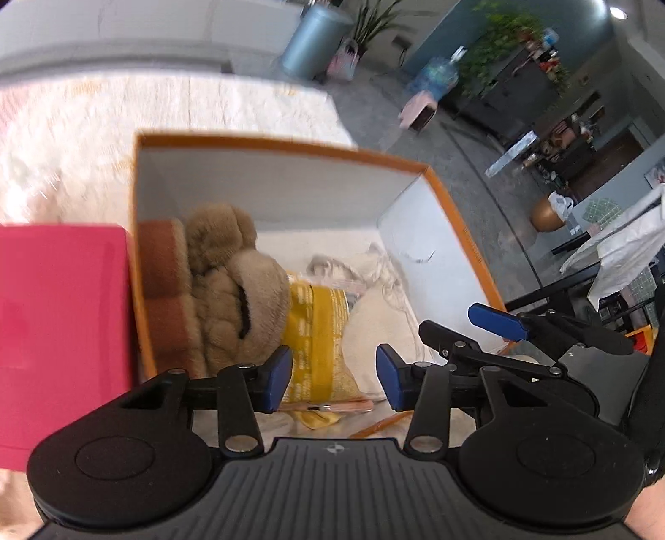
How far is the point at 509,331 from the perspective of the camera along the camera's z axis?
218 millimetres

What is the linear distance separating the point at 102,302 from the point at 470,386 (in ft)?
0.458

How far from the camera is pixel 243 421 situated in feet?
0.226

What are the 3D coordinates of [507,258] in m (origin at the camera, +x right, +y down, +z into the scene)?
(0.939, -0.065, 1.514)

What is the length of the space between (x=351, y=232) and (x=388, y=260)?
2.20 inches

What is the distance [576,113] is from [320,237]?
182.00 inches

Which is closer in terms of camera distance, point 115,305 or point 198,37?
point 115,305

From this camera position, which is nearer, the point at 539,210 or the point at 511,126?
the point at 539,210

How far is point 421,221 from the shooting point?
359 millimetres

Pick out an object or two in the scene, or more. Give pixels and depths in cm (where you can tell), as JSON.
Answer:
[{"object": "brown plush toy", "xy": [232, 286]}, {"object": "dark chair", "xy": [583, 288]}, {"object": "cream cloth bag", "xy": [384, 307], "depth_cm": 33.3}, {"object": "orange-rimmed box", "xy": [456, 215], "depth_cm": 32.1}, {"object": "yellow plastic packet", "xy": [317, 333]}, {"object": "red box", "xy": [59, 324]}]

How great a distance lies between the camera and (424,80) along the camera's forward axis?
6.377 feet

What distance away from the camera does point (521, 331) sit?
0.208 metres

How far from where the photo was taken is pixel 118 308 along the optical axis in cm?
10.4

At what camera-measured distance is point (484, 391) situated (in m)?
0.083

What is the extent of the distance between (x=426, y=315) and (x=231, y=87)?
1.385 ft

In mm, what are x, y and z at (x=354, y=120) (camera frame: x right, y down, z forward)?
(104, -699, 1363)

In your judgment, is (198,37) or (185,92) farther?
(198,37)

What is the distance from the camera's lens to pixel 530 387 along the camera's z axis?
0.079m
